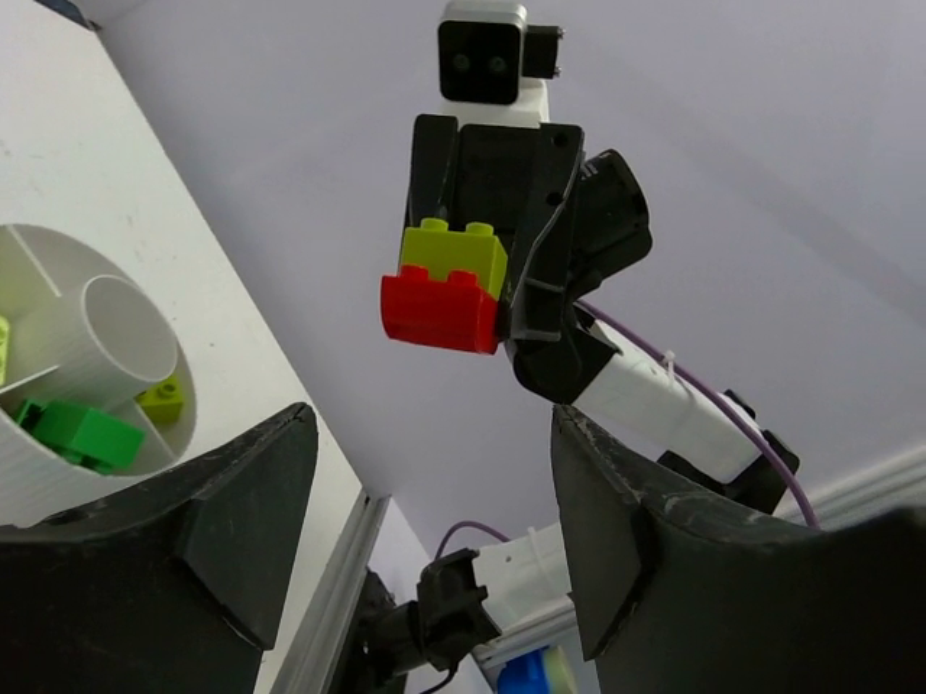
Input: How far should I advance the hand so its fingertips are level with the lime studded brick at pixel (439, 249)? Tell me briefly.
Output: Close to 6.3 cm.
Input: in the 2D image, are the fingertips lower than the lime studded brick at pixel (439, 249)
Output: Yes.
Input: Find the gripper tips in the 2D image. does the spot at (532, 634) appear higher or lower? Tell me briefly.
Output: The spot at (532, 634) is lower in the 2D image.
